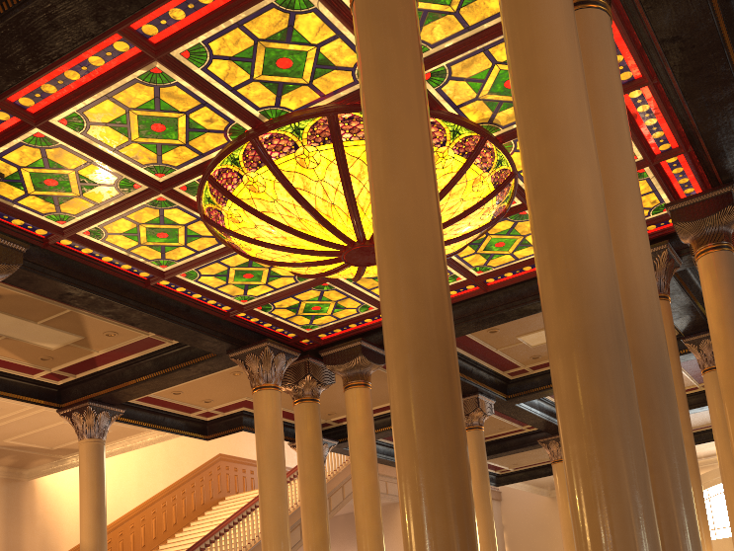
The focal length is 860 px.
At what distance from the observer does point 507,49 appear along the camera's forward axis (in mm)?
4352

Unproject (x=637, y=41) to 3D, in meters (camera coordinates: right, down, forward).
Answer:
(2.01, -1.72, 6.75)

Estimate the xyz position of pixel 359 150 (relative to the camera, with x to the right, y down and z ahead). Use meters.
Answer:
(-0.07, -0.98, 7.31)

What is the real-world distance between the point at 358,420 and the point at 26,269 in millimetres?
4248

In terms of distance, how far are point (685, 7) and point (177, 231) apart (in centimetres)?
504

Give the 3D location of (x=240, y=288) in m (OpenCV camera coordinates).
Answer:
(-1.44, 0.17, 10.15)

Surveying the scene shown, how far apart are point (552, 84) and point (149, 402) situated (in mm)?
10863

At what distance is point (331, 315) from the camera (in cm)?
1109

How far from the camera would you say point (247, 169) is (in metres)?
7.57

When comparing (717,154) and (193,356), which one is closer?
(717,154)

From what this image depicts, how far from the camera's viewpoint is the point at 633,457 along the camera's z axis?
3.36 meters

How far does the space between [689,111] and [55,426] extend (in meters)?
11.6

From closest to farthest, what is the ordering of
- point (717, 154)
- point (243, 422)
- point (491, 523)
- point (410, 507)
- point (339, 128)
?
1. point (410, 507)
2. point (339, 128)
3. point (717, 154)
4. point (491, 523)
5. point (243, 422)

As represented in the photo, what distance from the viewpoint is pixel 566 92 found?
13.3 ft

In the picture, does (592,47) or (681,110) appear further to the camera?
(681,110)

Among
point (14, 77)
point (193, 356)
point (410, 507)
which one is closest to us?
point (410, 507)

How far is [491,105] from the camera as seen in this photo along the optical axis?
737 cm

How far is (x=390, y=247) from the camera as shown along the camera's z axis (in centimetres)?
429

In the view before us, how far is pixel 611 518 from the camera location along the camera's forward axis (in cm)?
325

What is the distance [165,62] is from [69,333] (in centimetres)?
533

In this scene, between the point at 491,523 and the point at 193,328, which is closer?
the point at 193,328

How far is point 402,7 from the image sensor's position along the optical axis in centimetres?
484

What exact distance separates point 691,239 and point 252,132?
14.2 ft
